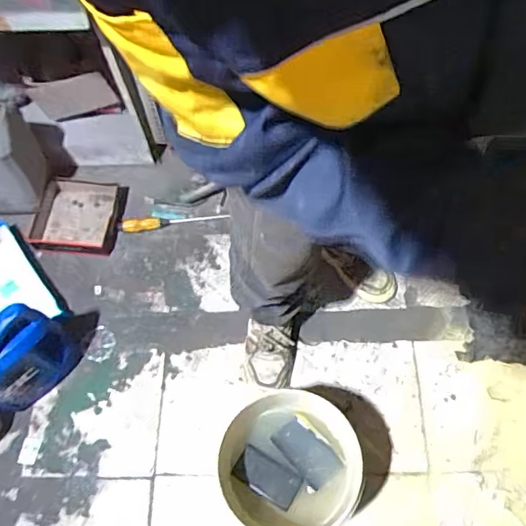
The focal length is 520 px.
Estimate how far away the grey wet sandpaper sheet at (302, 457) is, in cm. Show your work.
Endpoints: (285, 423), (330, 480)
Real size: about 14.8 cm
Apparent size = sqrt((330 - 285)^2 + (480 - 423)^2) = 73 px
Depth = focal length * real size / apparent size = 520 * 14.8 / 73 = 105.4 cm
